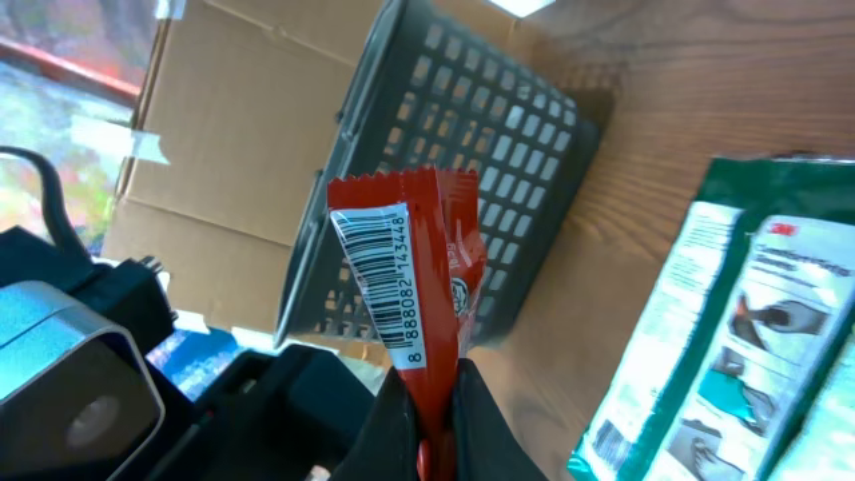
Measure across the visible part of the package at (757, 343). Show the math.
Real size ≈ 12.7 cm
Edge pixels: (652, 293), (823, 375)
Size in pixels = √((823 − 652)² + (375 − 293)²) = 190 px
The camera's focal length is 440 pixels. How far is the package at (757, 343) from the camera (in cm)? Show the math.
Distance = focal length × real size ÷ size in pixels = 440 × 12.7 ÷ 190 = 29.4 cm
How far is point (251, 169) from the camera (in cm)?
82.5
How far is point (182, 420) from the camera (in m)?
0.126
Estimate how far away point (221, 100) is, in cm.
78.5
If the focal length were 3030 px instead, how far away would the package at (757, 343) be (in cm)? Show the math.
Distance = focal length × real size ÷ size in pixels = 3030 × 12.7 ÷ 190 = 202.5 cm
